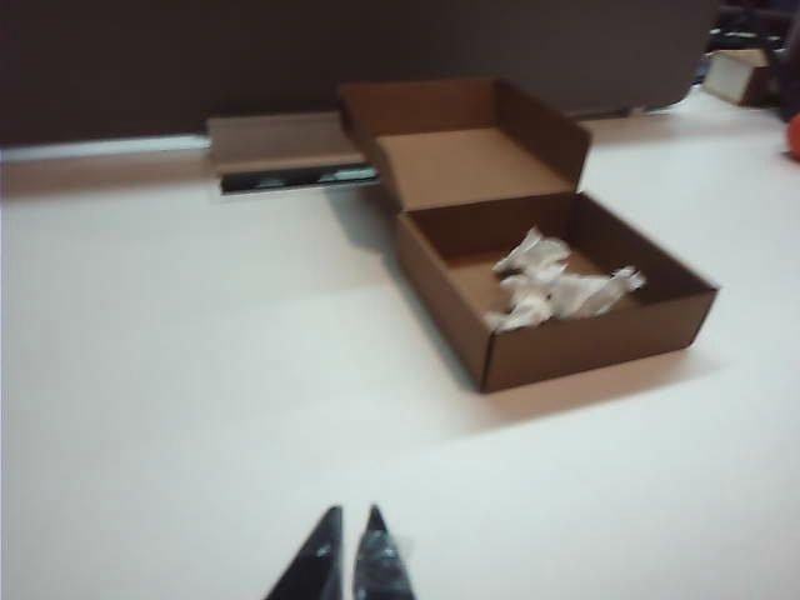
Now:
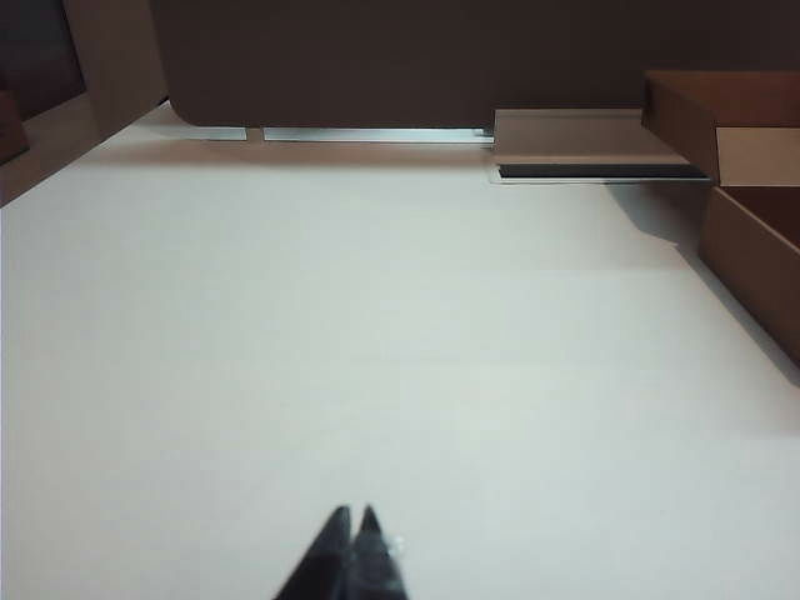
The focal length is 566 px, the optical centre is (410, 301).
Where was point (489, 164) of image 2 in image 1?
[212, 175]
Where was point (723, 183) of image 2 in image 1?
[405, 207]
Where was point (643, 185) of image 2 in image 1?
[356, 191]
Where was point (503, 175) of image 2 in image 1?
[226, 189]
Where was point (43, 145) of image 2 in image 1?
out of view
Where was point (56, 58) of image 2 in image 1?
out of view
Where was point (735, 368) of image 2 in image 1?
[420, 383]
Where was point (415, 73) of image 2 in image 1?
[107, 84]
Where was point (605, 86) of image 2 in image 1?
[313, 88]
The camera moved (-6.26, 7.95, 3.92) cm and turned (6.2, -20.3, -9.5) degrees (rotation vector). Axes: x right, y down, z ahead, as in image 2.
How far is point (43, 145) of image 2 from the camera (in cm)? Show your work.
In image 1: out of view, so can't triangulate
Depth ~ 294.4 cm
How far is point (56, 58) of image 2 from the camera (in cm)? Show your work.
In image 1: out of view, so can't triangulate
Depth ~ 320.0 cm
